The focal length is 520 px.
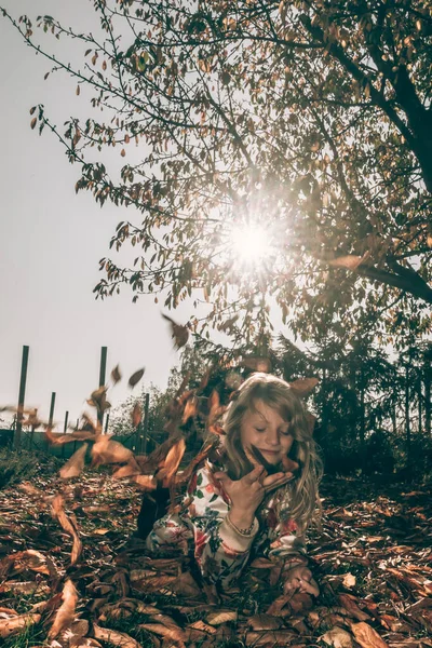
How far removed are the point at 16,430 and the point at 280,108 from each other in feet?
27.9

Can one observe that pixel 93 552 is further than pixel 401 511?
No

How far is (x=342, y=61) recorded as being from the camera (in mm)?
5953

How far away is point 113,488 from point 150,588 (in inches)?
137

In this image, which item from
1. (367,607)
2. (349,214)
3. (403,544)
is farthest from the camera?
(349,214)

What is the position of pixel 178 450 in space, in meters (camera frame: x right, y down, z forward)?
(-0.16, 0.56, 2.30)

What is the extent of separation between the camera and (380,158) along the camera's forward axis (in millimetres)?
8008

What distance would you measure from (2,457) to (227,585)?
533 centimetres

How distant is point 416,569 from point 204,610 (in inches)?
53.7

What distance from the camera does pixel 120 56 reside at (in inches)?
219

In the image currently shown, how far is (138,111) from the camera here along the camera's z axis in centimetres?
652

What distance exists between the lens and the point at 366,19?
14.3 feet

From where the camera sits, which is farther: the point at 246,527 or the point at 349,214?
the point at 349,214

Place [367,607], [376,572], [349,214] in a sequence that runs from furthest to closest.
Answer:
[349,214], [376,572], [367,607]

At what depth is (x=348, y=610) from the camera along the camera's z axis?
2.32m

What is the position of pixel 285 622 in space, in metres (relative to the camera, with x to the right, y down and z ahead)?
(0.29, 1.25, 2.18)

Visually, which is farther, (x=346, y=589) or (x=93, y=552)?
(x=93, y=552)

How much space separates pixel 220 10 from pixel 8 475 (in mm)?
6131

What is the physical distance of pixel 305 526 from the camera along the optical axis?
2992 mm

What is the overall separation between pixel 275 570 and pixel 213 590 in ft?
1.23

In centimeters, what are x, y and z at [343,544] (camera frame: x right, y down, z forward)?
(87, 150, 353)

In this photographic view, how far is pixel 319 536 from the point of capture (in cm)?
378

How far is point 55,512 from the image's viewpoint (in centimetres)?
231
